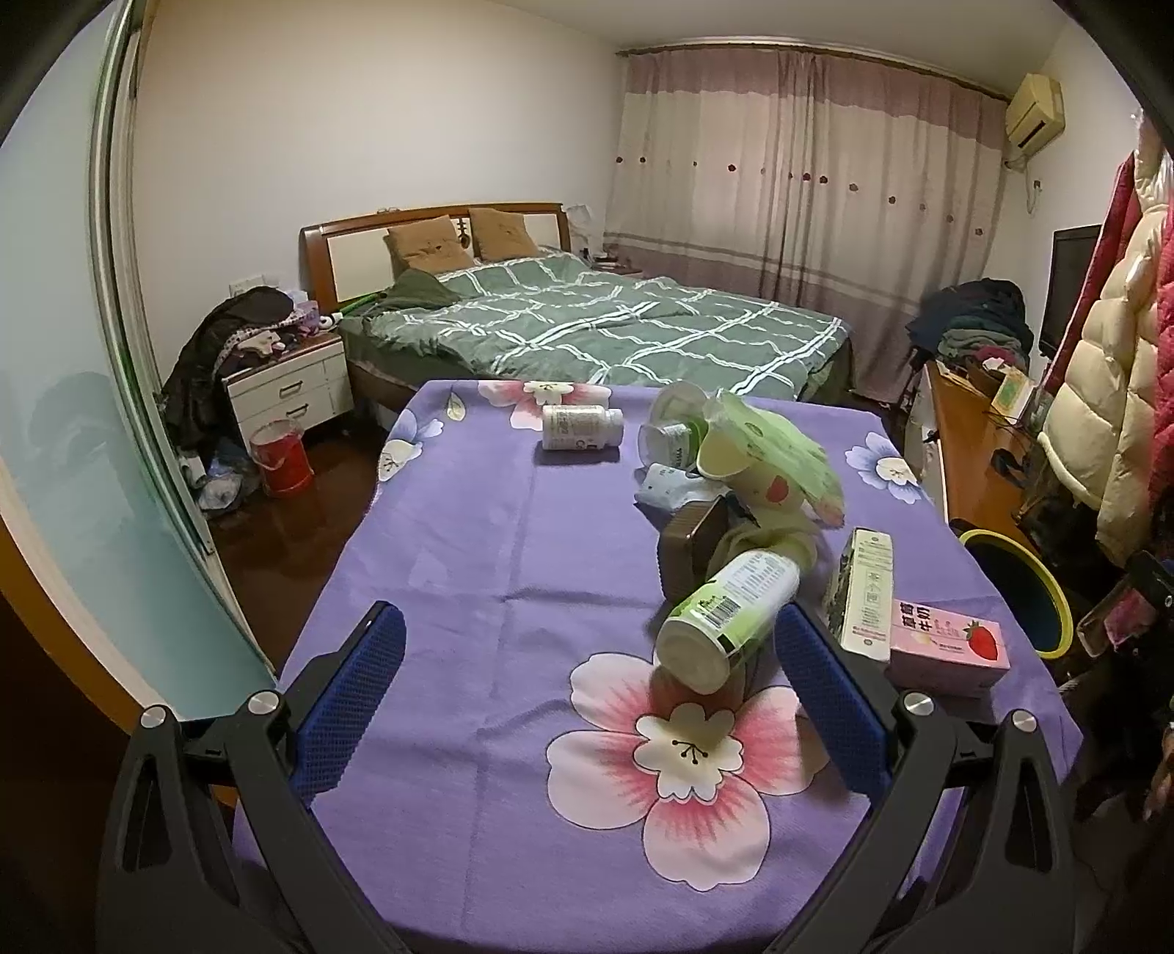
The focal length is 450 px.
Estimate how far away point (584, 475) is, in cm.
44.7
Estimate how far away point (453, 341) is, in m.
1.374
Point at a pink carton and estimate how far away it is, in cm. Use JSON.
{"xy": [939, 650], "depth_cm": 21.9}
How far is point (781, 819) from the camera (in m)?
0.176
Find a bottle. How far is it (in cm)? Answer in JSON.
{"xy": [569, 425], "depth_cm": 45.8}
